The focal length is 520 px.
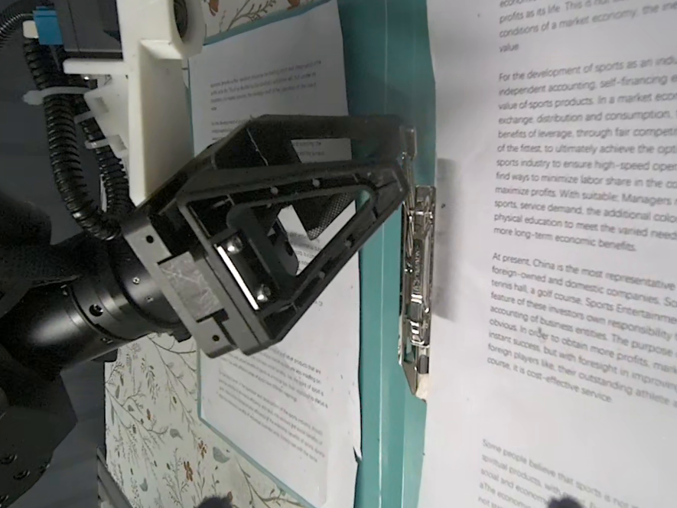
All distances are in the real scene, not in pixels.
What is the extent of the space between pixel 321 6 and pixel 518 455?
251mm

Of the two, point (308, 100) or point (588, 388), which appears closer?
point (588, 388)

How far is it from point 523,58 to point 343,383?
0.203m

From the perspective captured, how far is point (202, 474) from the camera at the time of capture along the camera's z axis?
1.646 ft

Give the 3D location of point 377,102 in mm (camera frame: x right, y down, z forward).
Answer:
(22, -77, 273)

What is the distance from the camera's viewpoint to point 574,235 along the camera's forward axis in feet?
0.641

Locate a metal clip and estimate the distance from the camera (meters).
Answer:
(417, 278), 0.260 meters

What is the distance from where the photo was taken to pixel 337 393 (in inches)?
12.81

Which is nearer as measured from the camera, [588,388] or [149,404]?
[588,388]

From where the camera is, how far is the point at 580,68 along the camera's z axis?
7.29 inches

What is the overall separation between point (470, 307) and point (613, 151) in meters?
0.091

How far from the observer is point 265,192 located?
8.04 inches

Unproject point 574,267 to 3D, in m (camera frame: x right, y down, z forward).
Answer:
(0.094, 0.005, 0.197)

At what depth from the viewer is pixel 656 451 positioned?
0.591 feet

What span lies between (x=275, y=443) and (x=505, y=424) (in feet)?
0.681

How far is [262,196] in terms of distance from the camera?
0.203 m

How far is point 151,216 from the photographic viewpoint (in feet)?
0.658

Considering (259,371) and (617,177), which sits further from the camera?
(259,371)
